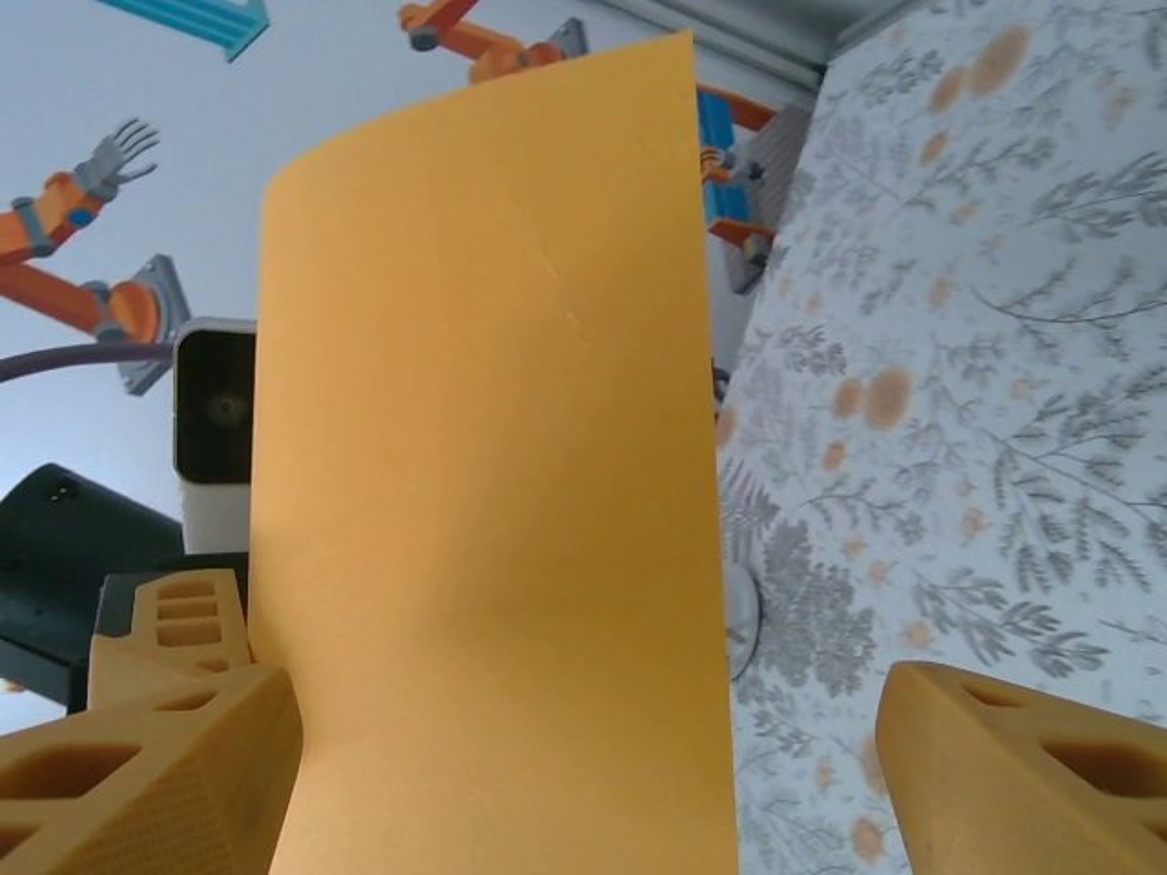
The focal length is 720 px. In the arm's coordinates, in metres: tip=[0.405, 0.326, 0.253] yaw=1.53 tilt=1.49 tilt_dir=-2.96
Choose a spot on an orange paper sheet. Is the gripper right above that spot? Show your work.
Orange paper sheet: at (487, 556)
Going straight down, the gripper lands: right of the image
Error right in the image ~ -0.001 m
Error up in the image ~ 0.019 m
Image right, in the arm's axes = (cos(yaw), sin(yaw)) = (cos(1.53), sin(1.53)) = (0.041, 0.999)
Image up, in the arm's axes = (-sin(yaw), cos(yaw)) = (-0.999, 0.041)
Move = error right * image right + error up * image up = -0.001 * (0.041, 0.999) + 0.019 * (-0.999, 0.041) = (-0.019, 0.000) m
New position = tip + move = (0.405, 0.326) + (-0.019, 0.000) = (0.386, 0.326) m
Distance to move = sqrt((-0.019)**2 + 0.000**2) = 0.019 m
Lined up (within 0.02 m)? 0.019 < 0.02, so yes
